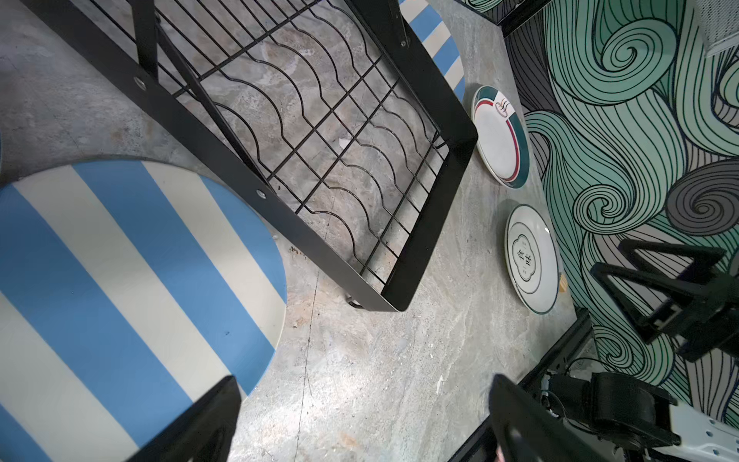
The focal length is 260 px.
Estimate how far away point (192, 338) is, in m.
0.202
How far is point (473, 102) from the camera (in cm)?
48.0
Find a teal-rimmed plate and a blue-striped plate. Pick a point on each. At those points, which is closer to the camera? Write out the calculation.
Teal-rimmed plate: pixel (501, 137), depth ≈ 54.7 cm
Blue-striped plate: pixel (422, 16), depth ≈ 44.9 cm
Compare the depths: 44.9 < 54.7
Closer to the camera: blue-striped plate
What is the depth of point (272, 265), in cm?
24.0
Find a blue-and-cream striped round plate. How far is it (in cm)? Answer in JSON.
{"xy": [144, 287], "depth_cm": 19.1}
